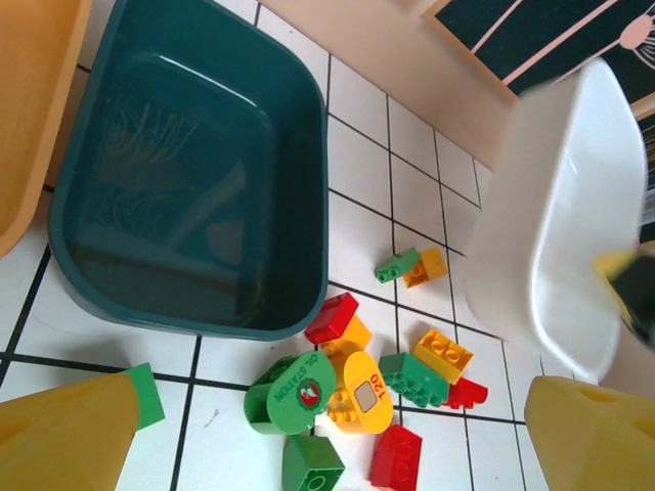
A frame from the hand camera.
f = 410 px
To bring the camera into contact with one of the green plastic brick seen at [396, 266] or the green lego brick seen at [312, 467], which needs more travel?
the green plastic brick

Would the green lego brick seen at [312, 467] have a smaller row number than the green plastic brick seen at [396, 266] in an image array where row 0 is the top?
no

Suppose a depth sensor read the green plastic brick seen at [396, 266] as exactly as far away as the green lego brick seen at [312, 467], and the reading for the green lego brick seen at [312, 467] was accurate. Was the reading for the green plastic brick seen at [396, 266] too low or too high?
too low

